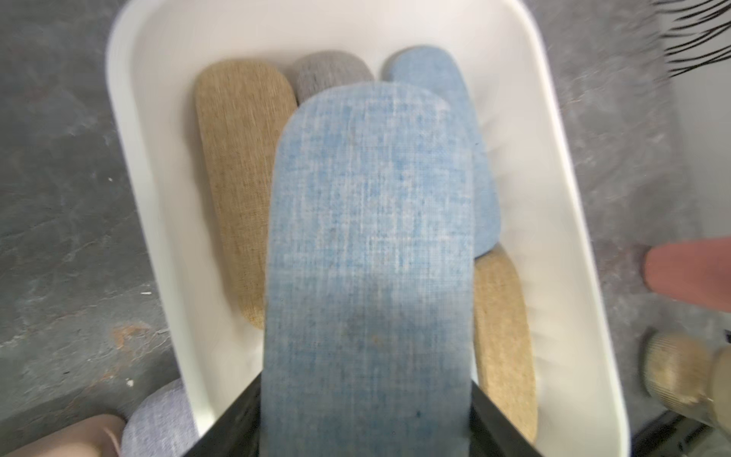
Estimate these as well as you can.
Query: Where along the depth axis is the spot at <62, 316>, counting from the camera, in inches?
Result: 6.1 in
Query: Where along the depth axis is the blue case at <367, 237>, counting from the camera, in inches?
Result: 2.6 in
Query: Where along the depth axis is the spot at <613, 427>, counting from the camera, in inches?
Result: 7.3 in
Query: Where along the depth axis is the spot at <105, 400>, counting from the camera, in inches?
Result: 6.2 in
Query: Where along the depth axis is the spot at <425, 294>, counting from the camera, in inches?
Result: 2.6 in
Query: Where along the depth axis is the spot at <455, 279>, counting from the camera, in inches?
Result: 2.7 in
